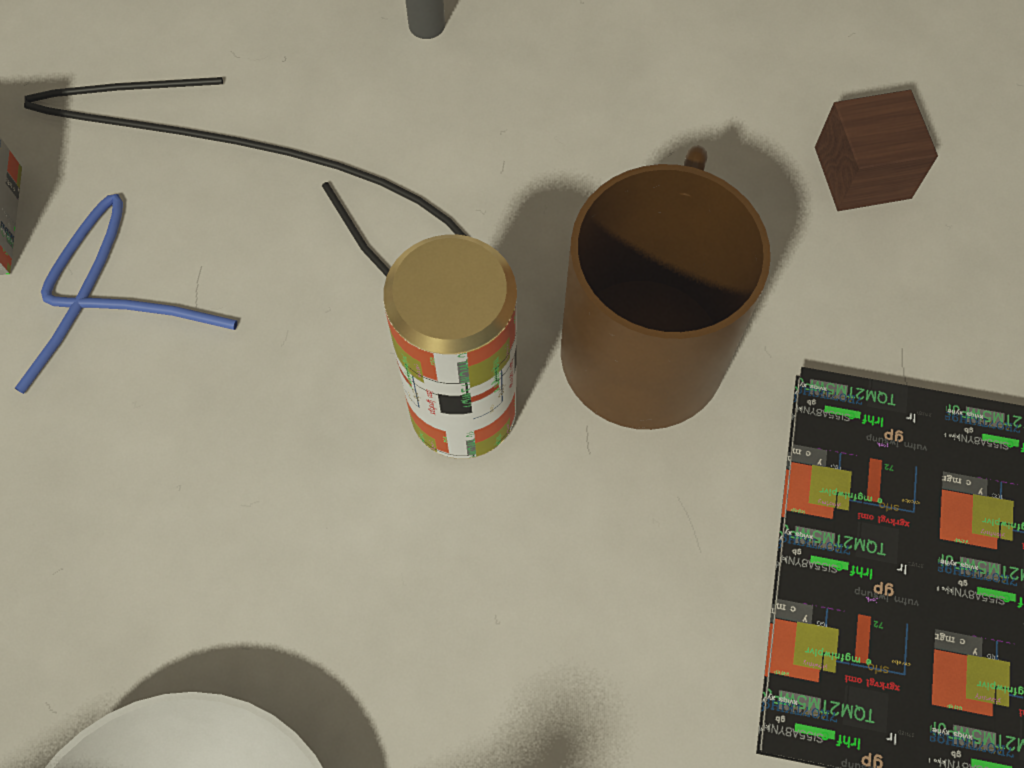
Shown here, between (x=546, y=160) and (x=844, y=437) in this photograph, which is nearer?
(x=844, y=437)

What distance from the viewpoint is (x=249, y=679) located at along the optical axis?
1.669 feet

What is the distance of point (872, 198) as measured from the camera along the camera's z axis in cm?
59.8

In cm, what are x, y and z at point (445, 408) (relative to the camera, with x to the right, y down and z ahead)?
(-2.9, 1.1, 48.4)

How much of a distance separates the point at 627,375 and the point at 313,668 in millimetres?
197

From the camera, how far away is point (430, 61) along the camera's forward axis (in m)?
0.644

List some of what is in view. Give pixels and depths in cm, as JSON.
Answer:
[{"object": "can", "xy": [455, 342], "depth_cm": 42.8}, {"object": "block", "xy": [875, 150], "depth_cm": 56.9}]

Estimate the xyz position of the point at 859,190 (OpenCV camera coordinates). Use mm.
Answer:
(184, -102, 587)

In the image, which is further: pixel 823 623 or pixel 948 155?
pixel 948 155

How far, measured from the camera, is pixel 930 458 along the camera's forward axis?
1.762 ft

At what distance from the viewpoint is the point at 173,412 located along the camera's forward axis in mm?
559

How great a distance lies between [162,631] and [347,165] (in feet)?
0.867

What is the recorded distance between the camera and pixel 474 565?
1.736 feet

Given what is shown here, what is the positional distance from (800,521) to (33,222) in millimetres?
432

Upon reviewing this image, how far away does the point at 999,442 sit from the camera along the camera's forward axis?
1.773ft

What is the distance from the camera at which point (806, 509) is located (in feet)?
1.730

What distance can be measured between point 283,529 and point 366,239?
0.164 m

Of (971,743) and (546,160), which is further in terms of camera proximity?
(546,160)
